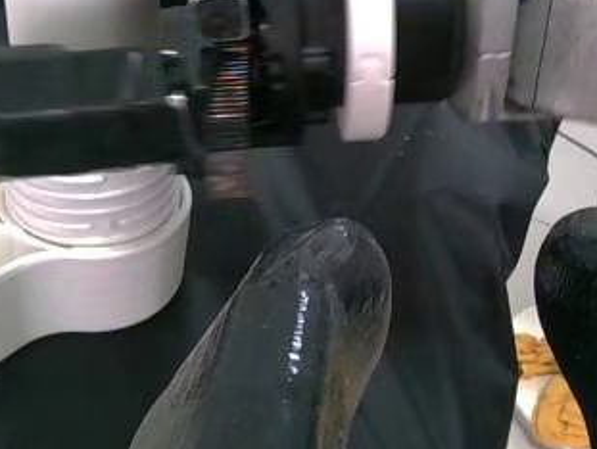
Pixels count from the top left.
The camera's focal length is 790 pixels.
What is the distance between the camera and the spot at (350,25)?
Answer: 17.1 centimeters.
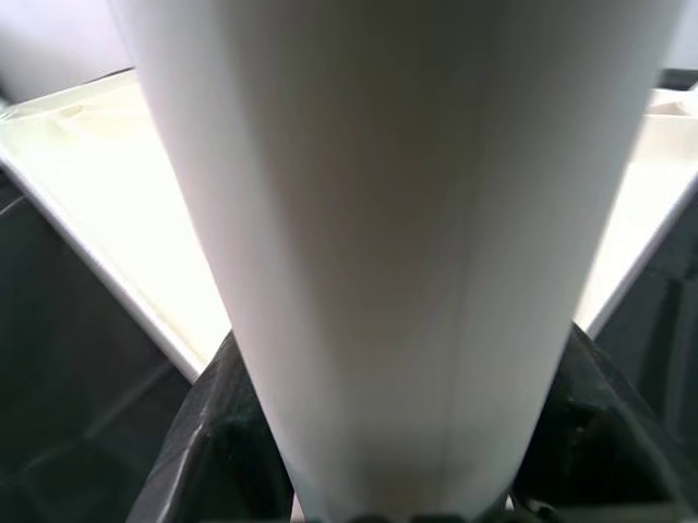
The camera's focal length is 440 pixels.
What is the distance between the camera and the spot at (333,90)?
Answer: 3.9 centimeters.
